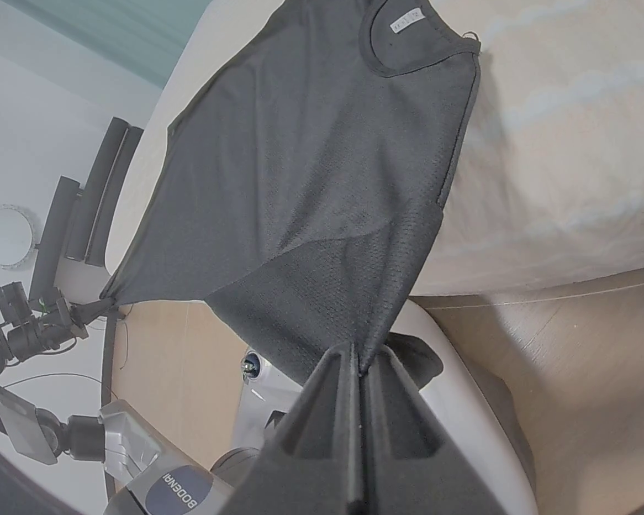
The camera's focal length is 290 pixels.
- How far is point column 559, row 150 from me, looking through this camera?
- 0.116 m.
- Depth to point column 247, row 184, please.
- 0.295 m.
- Not the pixel distance, the real one: how far is point column 384, row 32 from point column 405, row 173?
- 0.142 m.
